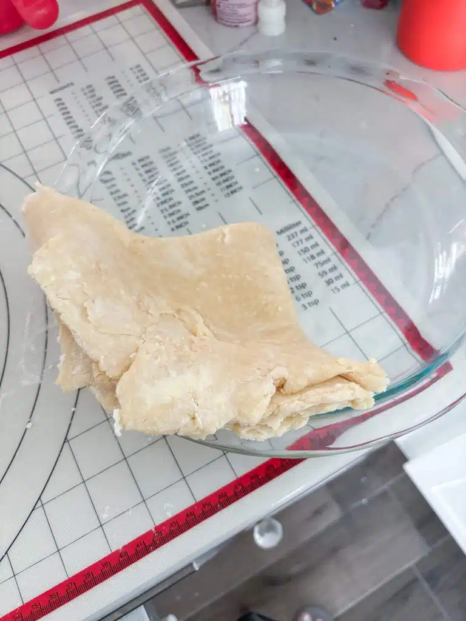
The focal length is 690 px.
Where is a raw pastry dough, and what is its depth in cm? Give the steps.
Pixel: (183, 325)
Edge pixels: (27, 224), (364, 407)
Size in pixels = sqrt((364 - 27)**2 + (407 - 224)**2) = 383 px
Real size ~ 19.0 cm
Depth = focal length * real size / size in pixels = 690 * 19.0 / 383 = 34.2 cm
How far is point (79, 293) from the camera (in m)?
0.331
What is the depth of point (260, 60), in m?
0.474
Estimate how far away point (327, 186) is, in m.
0.461
